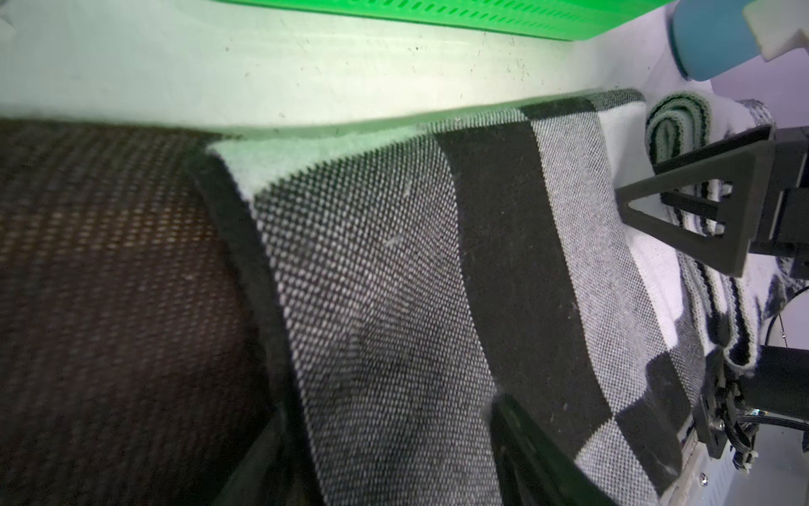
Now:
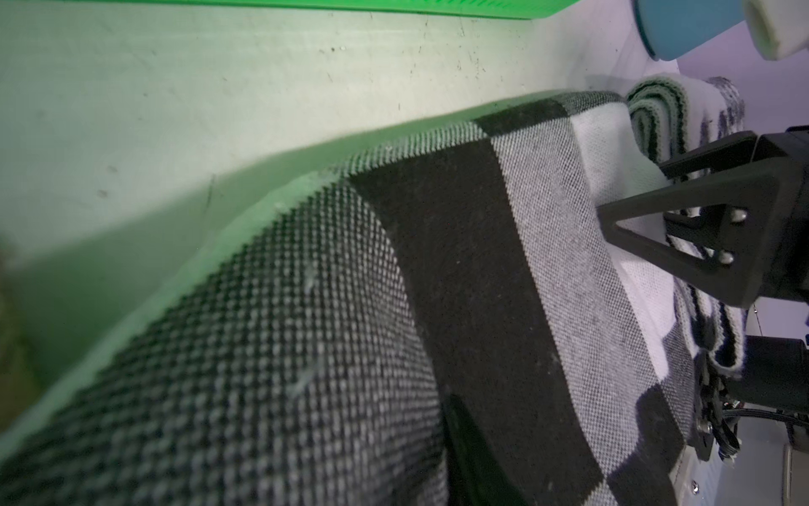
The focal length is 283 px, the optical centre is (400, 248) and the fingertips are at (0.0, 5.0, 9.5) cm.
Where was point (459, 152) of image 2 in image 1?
[507, 128]
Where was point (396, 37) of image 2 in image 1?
[461, 44]
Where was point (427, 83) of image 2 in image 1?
[482, 80]
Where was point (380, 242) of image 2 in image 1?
[447, 182]
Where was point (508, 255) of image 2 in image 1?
[540, 216]
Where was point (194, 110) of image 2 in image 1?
[328, 82]
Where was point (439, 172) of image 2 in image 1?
[492, 141]
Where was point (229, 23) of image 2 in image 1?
[352, 27]
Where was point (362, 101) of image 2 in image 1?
[435, 88]
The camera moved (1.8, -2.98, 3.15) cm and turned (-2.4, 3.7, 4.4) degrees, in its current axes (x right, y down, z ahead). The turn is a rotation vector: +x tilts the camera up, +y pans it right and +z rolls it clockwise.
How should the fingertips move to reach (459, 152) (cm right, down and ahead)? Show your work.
In image 1: (507, 128)
Lens distortion: small, but non-square pixels can throw off triangulation
Depth ~ 12.1 cm
Right of the camera ~ 2.5 cm
Down from the camera ~ -3.9 cm
From the fingertips = (right, down, depth) - fingertips = (2.5, -3.9, 12.1) - (0.0, 5.0, 9.5) = (2.5, -8.9, 2.6) cm
Between the fingers? no
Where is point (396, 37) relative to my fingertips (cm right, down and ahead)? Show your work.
In image 1: (461, 44)
Lens distortion: small
Corrected for the turn = (461, 44) rotated by (2.4, -3.7, -4.4) degrees = (427, 24)
Parallax in x = 427 - 396 = 31 px
Pixels from centre = 427 - 400 = 27 px
Depth = (focal length * move right - pixels from centre * move ahead) / parallax = (283 * 1.8 - 27 * 3.15) / 31 = (509.4 - 85.05) / 31 = 424.35 / 31 = 13.7 cm
Right of the camera ~ -0.2 cm
Down from the camera ~ -9.6 cm
From the fingertips = (right, down, depth) - fingertips = (-0.2, -9.6, 13.7) - (0.0, 5.0, 9.5) = (-0.2, -14.6, 4.2) cm
Between the fingers? no
